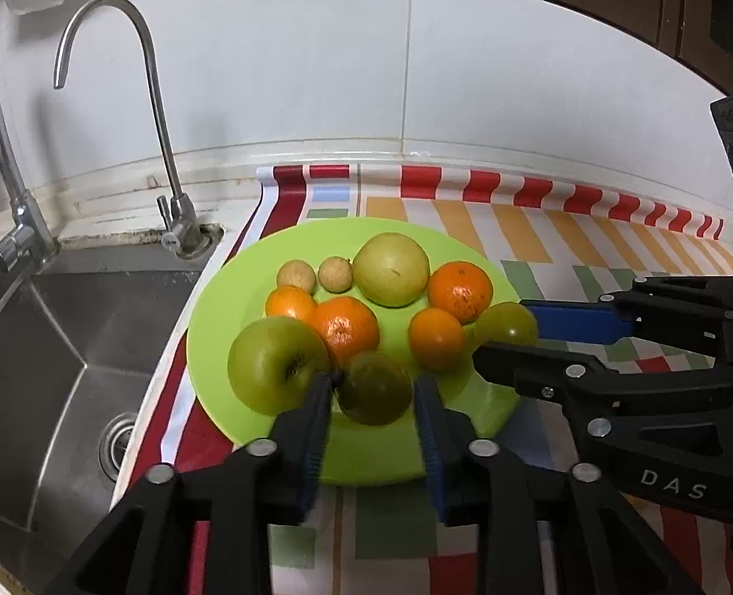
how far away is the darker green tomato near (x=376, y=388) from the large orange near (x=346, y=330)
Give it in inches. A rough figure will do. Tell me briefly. Close to 3 inches.
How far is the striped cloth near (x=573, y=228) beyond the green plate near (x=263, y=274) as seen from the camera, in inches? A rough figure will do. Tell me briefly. About 4 inches further away.
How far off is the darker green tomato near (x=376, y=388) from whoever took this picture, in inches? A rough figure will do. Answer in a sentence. It's roughly 5 inches from the lens.
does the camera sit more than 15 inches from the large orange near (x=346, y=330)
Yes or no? no
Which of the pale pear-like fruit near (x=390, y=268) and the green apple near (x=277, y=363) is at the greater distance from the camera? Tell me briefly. The pale pear-like fruit.
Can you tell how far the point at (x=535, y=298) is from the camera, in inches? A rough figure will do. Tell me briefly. Looks like 10 inches.
